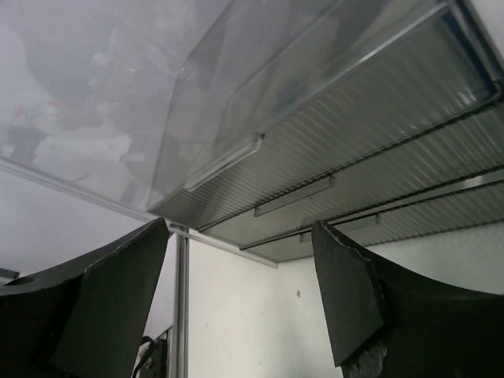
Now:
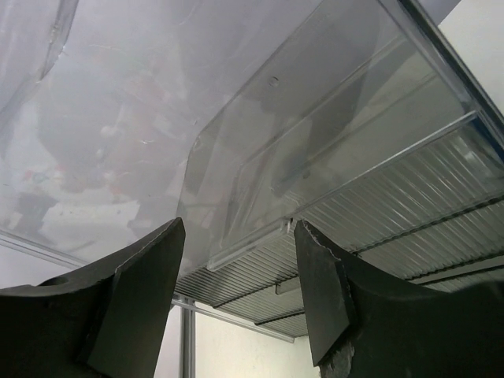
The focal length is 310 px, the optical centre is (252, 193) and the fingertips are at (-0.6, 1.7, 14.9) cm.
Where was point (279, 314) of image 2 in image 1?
[261, 239]
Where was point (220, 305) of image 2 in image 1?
[205, 229]
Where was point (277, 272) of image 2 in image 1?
[256, 195]
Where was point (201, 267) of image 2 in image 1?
[180, 189]
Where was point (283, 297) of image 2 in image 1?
[263, 221]
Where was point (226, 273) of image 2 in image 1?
[206, 196]
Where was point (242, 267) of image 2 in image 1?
[222, 189]
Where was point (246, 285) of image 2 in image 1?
[227, 208]
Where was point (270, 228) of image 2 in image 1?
[241, 145]
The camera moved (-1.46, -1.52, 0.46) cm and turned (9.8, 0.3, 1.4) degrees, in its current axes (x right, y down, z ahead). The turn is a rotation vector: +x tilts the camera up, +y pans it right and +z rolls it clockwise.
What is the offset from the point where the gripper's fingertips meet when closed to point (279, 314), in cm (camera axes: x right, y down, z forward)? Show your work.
In image 1: (261, 239)
Lens distortion: small
Without the rotation = (261, 239) rotated by (-9.8, -0.3, -1.4) degrees = (262, 295)
Parallax in y = 295 - 314 = -19 px
Pixels from centre = 295 - 193 = 102 px
Depth = (focal length · move down - pixels from centre · move ahead) / parallax = (310 · (-1.52) - 102 · 0.46) / (-19) = (-471.2 - 46.92) / (-19) = -518.12 / (-19) = 27.3 cm
Right of the camera = (x - centre x) · depth / focal length = (279 - 252) · 27.3 / 310 = 2.4 cm
Down from the camera = (y - centre y) · depth / focal length = (314 - 193) · 27.3 / 310 = 10.7 cm
Offset = (right, down, depth) - fingertips = (2.4, 10.7, 27.3) - (-0.6, 1.7, 14.9) = (3.0, 9.0, 12.4) cm
If I closed now, would that point be between the fingertips? no
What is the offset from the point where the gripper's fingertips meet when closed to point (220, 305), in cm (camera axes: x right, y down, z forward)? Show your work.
In image 1: (205, 229)
Lens distortion: small
Without the rotation = (205, 229) rotated by (-9.8, -0.3, -1.4) degrees = (203, 286)
Parallax in y = 286 - 305 = -19 px
Pixels from centre = 286 - 193 = 93 px
Depth = (focal length · move down - pixels from centre · move ahead) / parallax = (310 · (-1.52) - 93 · 0.46) / (-19) = (-471.2 - 42.78) / (-19) = -513.98 / (-19) = 27.1 cm
Right of the camera = (x - centre x) · depth / focal length = (220 - 252) · 27.1 / 310 = -2.8 cm
Down from the camera = (y - centre y) · depth / focal length = (305 - 193) · 27.1 / 310 = 9.8 cm
Offset = (right, down, depth) - fingertips = (-2.8, 9.8, 27.1) - (-0.6, 1.7, 14.9) = (-2.2, 8.1, 12.2) cm
If I closed now, would that point be between the fingertips? no
